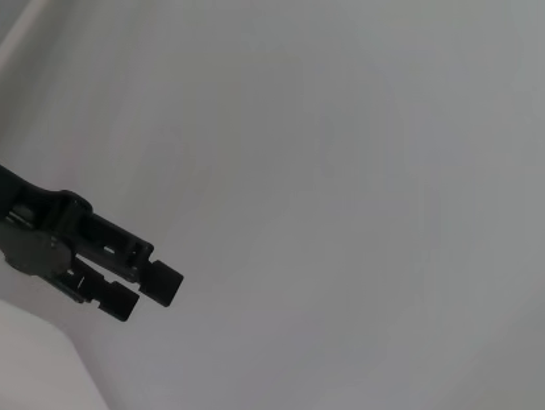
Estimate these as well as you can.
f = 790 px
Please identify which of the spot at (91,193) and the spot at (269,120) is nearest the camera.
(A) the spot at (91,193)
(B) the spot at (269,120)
B
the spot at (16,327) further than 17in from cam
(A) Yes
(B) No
A
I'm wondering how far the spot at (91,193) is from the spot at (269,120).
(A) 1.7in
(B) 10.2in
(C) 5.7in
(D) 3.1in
B
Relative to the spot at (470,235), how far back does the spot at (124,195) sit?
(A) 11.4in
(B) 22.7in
A
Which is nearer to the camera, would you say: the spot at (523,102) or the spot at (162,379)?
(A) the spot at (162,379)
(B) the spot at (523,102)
B
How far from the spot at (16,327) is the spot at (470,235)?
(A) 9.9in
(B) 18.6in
B
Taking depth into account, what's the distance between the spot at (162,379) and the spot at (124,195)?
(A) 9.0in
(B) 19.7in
A
